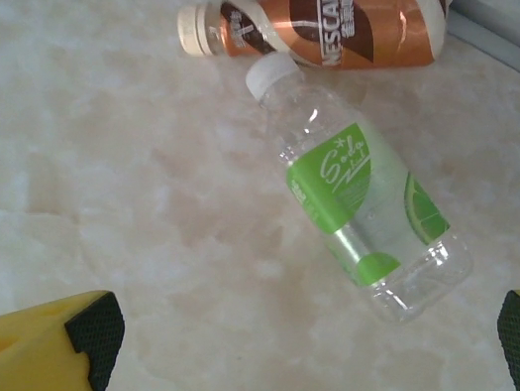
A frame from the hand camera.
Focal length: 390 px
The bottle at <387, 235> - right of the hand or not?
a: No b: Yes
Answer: b: Yes
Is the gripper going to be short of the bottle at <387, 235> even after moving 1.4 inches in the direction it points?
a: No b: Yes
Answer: b: Yes
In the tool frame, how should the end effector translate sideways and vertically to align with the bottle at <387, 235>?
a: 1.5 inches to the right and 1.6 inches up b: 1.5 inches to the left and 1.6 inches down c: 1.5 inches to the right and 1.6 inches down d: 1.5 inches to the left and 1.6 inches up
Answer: c: 1.5 inches to the right and 1.6 inches down
